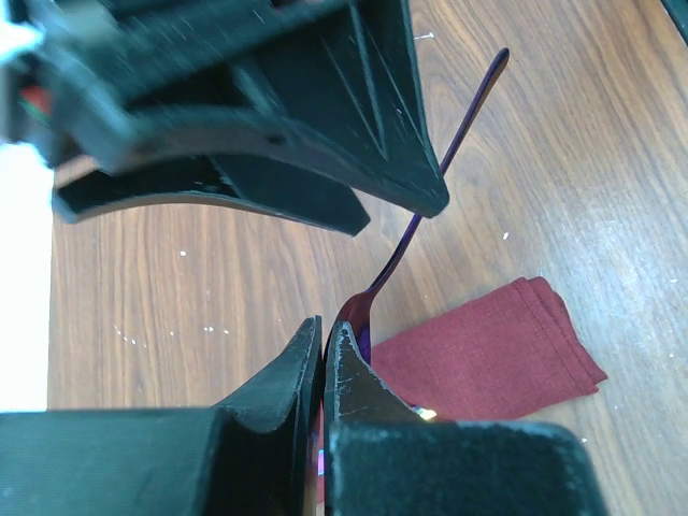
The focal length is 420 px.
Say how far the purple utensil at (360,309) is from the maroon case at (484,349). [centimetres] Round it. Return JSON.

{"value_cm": 16}

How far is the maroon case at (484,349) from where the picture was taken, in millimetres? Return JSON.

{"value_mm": 292}

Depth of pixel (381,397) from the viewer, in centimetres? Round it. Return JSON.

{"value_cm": 8}

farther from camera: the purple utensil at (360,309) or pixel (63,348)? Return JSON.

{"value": "pixel (63,348)"}

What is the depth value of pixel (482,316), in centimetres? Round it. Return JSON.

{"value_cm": 30}

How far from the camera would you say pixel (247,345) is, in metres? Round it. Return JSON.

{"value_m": 0.40}

